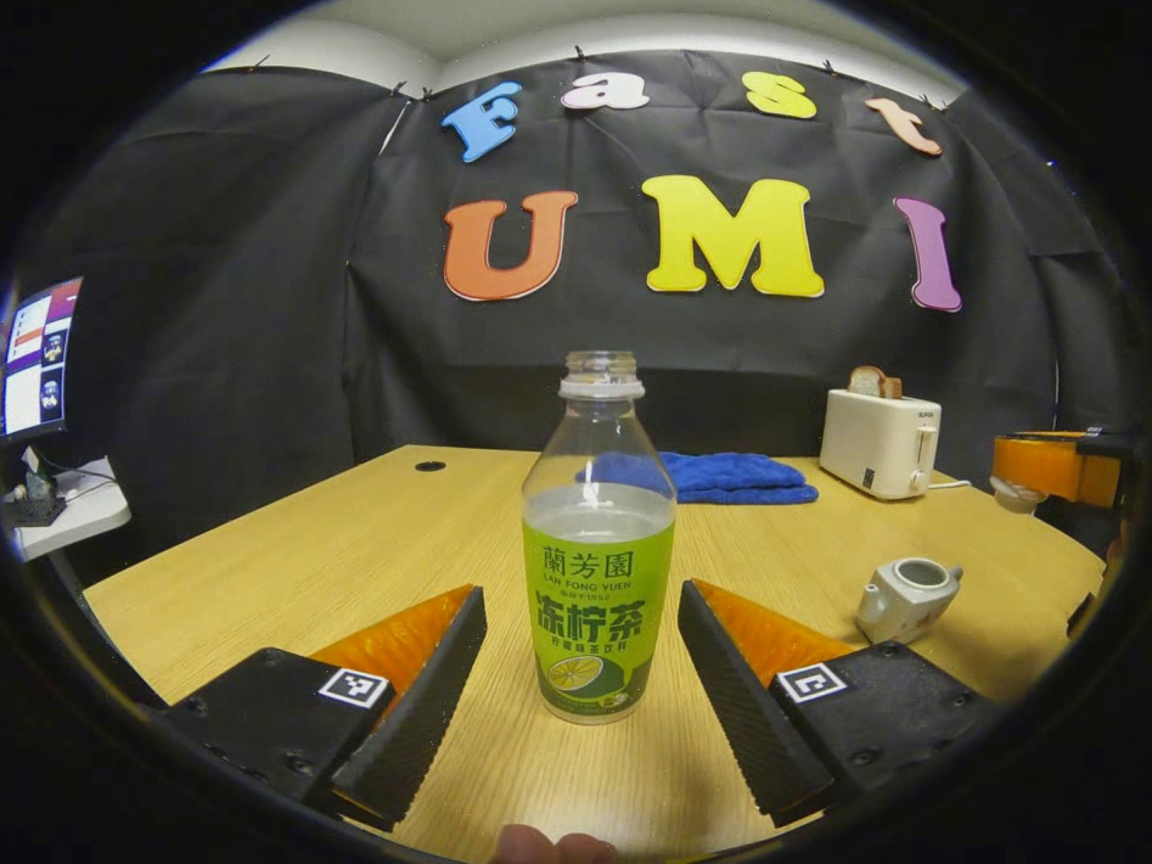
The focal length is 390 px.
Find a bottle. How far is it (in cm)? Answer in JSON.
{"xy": [597, 540], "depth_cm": 12.7}
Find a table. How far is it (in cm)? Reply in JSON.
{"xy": [336, 561], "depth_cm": 32.0}
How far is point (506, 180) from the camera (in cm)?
73.5
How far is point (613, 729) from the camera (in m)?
0.151
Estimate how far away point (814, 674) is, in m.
0.065
